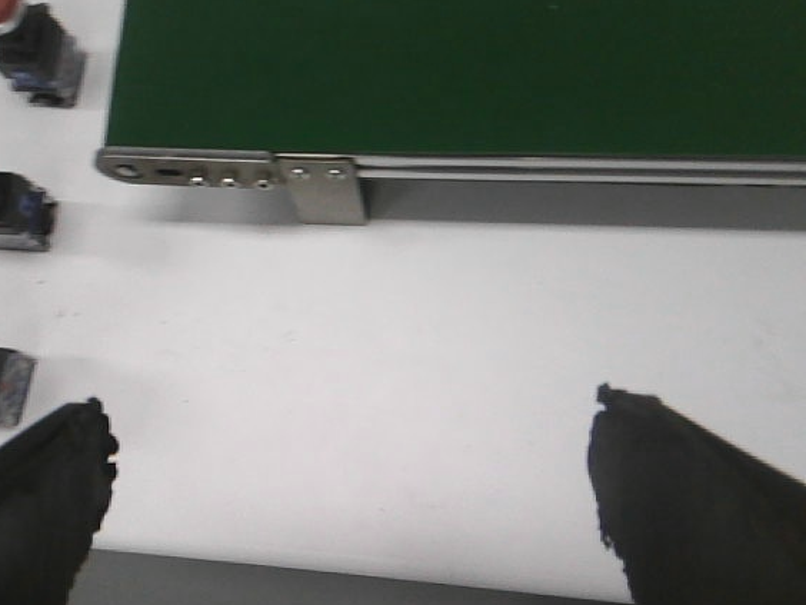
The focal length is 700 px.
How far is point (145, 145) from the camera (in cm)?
30.0
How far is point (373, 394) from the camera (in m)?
0.329
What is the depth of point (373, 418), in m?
0.325
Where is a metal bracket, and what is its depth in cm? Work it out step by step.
Position in the image: (325, 186)
Endpoints: (289, 190), (360, 190)
Span in the image = 360 − 289 = 71 px
Physical span ≈ 3.3 cm
Depth = focal length × physical span ÷ span in the image = 700 × 3.3 ÷ 71 = 32.5 cm
